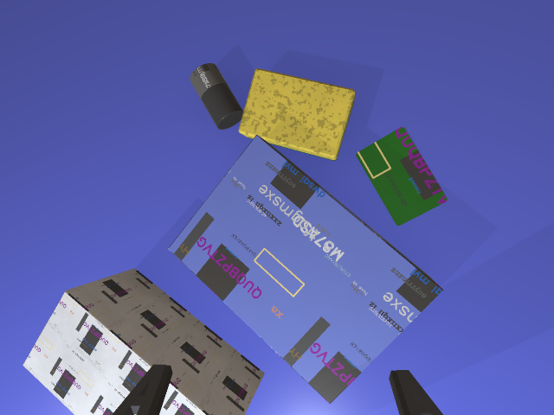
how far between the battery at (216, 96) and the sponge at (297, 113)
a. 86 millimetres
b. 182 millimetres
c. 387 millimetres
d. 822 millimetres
a. 86 millimetres
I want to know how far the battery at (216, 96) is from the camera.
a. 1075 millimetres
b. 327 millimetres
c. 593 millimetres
b. 327 millimetres
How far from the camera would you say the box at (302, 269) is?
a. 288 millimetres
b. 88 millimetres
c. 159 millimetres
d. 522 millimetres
a. 288 millimetres
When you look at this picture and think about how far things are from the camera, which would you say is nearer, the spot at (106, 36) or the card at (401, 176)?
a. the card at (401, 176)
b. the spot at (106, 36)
a. the card at (401, 176)
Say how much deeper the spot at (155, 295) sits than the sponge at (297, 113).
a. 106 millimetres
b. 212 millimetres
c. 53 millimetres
c. 53 millimetres
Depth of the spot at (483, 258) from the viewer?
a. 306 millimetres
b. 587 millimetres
a. 306 millimetres
